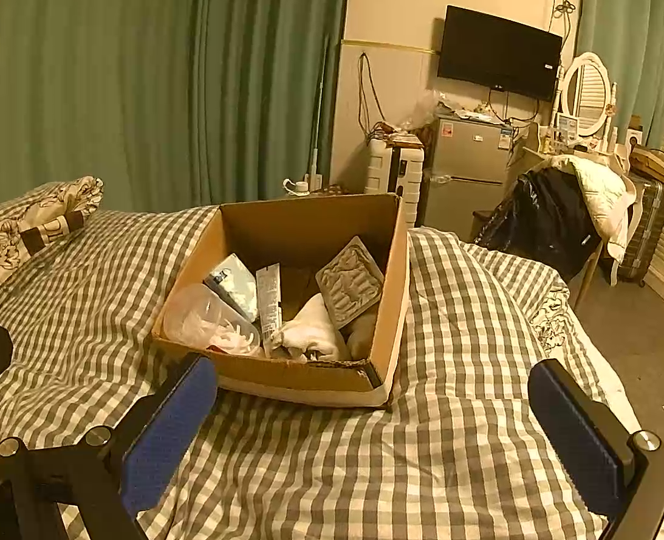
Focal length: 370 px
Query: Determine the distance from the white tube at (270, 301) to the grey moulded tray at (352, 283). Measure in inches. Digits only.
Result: 3.7
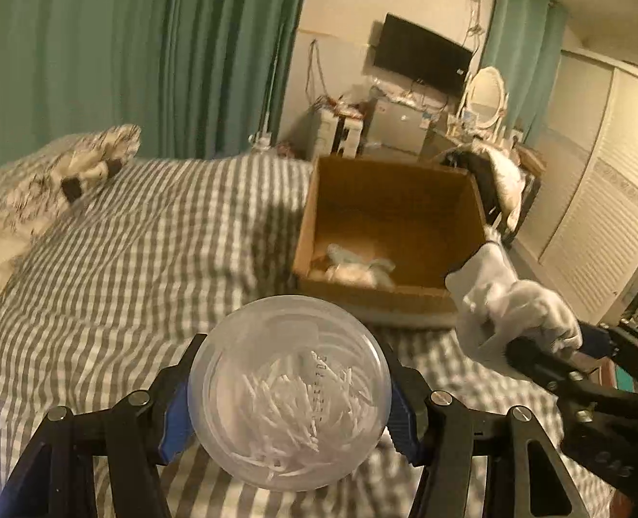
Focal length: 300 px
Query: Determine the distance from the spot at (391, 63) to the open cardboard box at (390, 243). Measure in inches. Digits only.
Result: 73.0
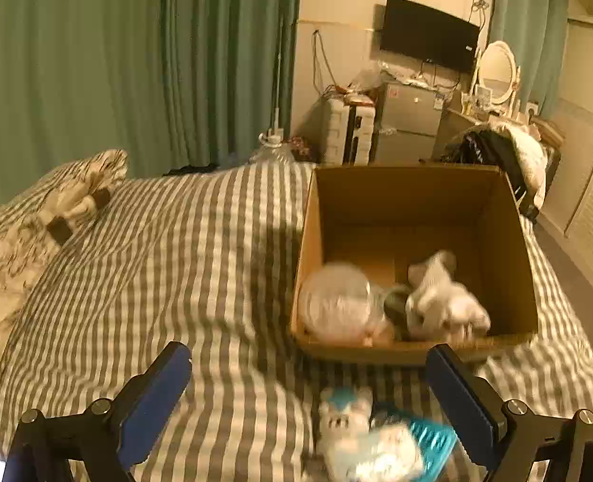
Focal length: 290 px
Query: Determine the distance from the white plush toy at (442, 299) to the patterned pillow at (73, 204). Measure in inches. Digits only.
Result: 19.8
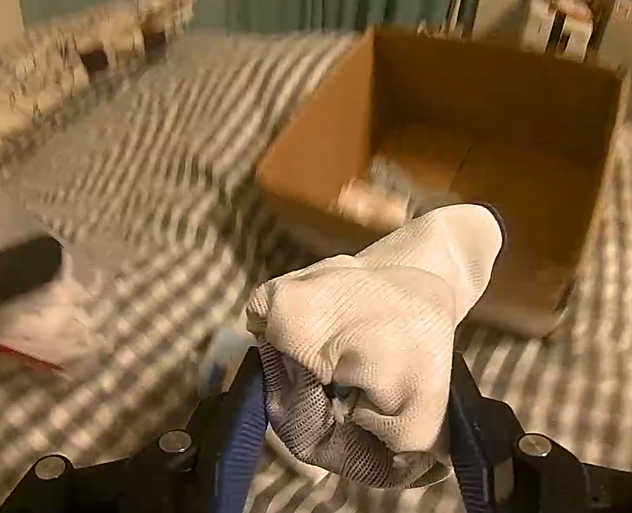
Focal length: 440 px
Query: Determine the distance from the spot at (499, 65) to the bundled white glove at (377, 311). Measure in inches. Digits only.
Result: 10.8
